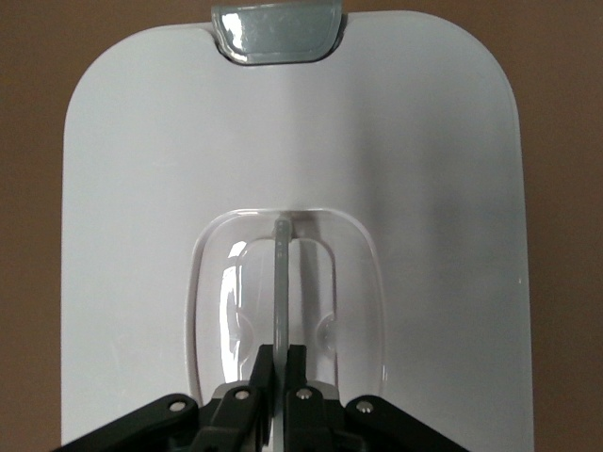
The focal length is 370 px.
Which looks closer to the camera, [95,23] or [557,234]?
[557,234]

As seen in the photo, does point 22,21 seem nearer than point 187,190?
No

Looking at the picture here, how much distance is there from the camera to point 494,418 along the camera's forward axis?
9.05 inches

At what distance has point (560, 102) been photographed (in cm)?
30.8

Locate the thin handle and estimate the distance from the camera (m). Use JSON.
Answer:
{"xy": [281, 282], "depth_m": 0.200}

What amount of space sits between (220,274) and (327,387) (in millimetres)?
131

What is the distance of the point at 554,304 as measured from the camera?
0.980ft

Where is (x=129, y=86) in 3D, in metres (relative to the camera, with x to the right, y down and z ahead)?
(-0.129, -0.106, 0.267)

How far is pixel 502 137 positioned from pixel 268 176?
162 millimetres

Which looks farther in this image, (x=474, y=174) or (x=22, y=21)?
(x=22, y=21)

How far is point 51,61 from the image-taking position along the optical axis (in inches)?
13.56

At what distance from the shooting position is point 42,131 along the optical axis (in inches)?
13.33

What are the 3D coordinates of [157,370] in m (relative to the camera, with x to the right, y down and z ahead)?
(-0.096, 0.092, 0.238)

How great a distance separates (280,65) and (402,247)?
0.150 metres

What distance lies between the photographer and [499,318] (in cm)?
23.9

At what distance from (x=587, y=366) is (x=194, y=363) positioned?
12.24 inches

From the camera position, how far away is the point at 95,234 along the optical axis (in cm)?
25.1

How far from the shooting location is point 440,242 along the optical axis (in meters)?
0.242
